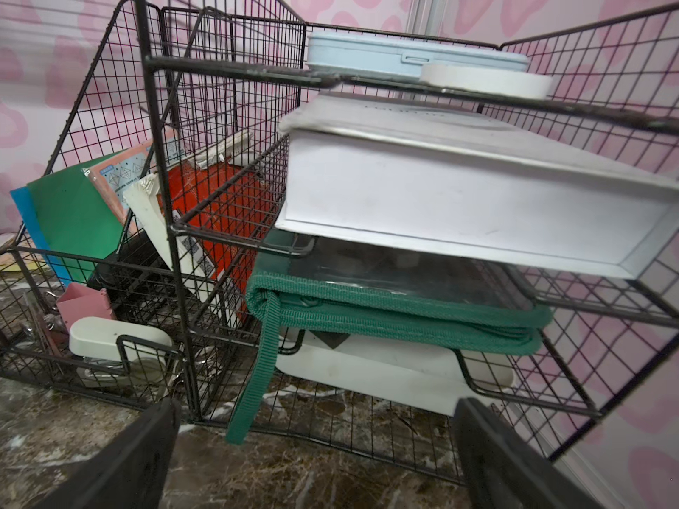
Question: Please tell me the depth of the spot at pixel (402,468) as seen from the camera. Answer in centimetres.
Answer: Roughly 19.9 centimetres.

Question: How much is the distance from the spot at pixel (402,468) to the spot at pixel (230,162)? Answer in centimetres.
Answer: Around 31.0 centimetres, point to point.

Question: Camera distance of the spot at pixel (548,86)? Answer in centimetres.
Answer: About 19.0 centimetres from the camera.

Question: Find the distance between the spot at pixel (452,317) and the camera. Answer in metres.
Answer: It's 0.162 metres away.

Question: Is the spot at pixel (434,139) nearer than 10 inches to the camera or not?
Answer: Yes

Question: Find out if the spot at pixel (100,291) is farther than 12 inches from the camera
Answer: No

